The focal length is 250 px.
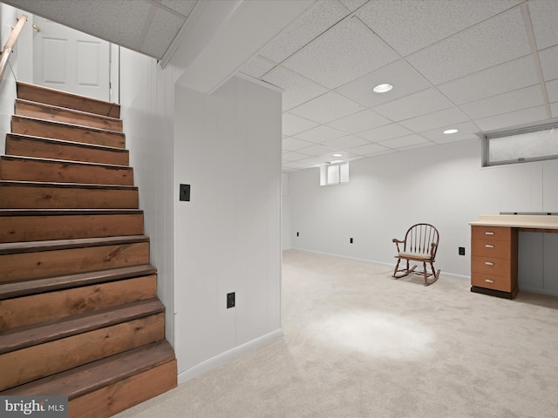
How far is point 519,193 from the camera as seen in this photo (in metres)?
3.66

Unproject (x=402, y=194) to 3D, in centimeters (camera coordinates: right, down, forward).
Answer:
(244, -28, 495)

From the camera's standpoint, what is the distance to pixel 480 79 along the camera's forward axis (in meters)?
2.14

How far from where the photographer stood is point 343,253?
19.6 ft

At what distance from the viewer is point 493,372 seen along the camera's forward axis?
1800 mm

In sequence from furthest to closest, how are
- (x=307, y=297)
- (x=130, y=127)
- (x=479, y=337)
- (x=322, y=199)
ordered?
(x=322, y=199) > (x=307, y=297) > (x=130, y=127) > (x=479, y=337)

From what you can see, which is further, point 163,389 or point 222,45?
point 163,389

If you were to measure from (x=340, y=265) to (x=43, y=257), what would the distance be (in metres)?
4.67

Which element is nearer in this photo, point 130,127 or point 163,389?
point 163,389

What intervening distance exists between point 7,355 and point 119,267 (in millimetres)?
746

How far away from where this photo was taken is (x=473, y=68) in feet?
6.48

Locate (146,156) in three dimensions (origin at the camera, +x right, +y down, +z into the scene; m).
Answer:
(-1.15, -0.46, 2.19)

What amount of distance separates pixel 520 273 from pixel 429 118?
108 inches

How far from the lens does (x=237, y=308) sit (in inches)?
79.4

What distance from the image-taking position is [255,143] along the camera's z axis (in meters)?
2.16

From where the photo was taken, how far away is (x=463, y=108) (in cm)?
279

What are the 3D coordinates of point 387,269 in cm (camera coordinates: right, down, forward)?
(210, 118, 485)

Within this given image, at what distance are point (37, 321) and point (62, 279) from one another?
0.26 m

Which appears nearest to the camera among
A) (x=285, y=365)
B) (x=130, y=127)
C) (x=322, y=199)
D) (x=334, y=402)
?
(x=334, y=402)

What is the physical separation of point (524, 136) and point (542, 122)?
14.9 inches

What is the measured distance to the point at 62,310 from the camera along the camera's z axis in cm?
158

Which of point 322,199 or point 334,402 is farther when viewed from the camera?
point 322,199

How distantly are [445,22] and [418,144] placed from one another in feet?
10.5
